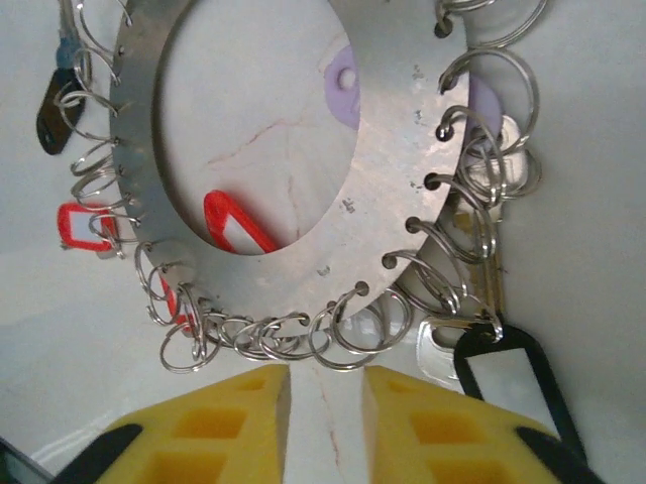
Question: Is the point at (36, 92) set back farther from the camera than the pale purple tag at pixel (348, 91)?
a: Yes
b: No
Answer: a

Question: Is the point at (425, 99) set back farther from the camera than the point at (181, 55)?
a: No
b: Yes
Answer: a

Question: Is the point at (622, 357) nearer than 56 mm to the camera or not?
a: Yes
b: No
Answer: b

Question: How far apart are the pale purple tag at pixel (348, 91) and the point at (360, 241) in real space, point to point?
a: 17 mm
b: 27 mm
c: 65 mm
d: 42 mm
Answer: d

